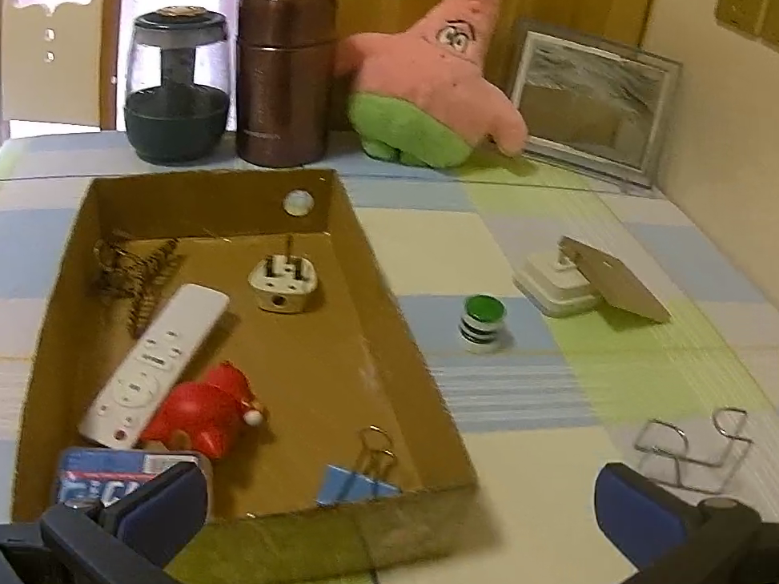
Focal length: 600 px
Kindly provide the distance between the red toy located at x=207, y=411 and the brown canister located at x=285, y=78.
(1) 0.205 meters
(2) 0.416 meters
2
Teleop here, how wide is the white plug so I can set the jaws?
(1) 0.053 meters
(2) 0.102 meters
1
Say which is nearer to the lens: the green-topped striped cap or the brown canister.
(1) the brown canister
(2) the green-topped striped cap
2
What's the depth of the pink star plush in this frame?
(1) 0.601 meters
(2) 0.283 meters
1
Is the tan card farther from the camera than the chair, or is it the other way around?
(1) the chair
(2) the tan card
1
